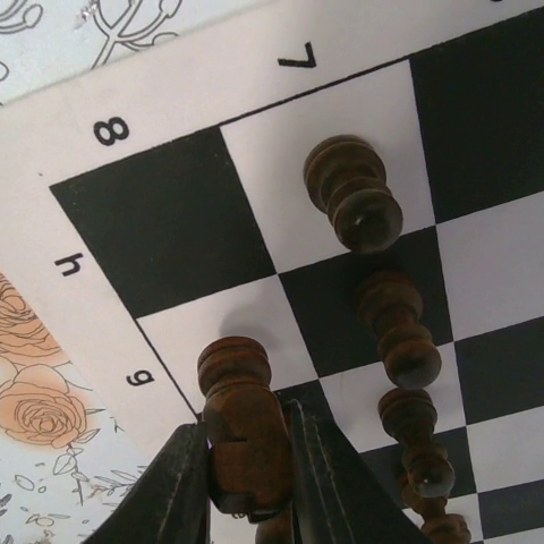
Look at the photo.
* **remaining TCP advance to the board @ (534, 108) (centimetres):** 3
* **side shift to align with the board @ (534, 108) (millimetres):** right: 53
